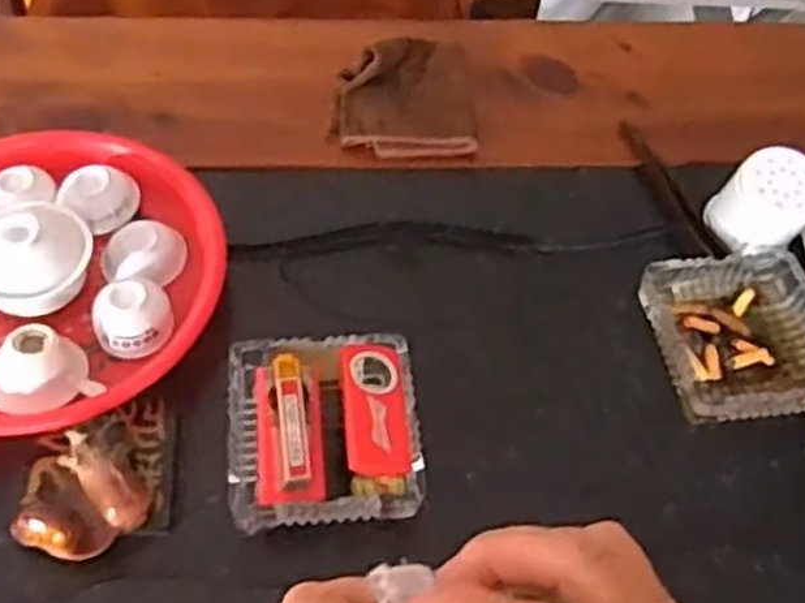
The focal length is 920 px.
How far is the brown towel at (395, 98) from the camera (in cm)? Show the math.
Endpoints: (334, 105), (474, 105)
True size ~ 12.2 cm
Size in the image = 474 - 334 = 140 px
Distance from the camera = focal length * true size / size in the image = 920 * 12.2 / 140 = 80.2 cm
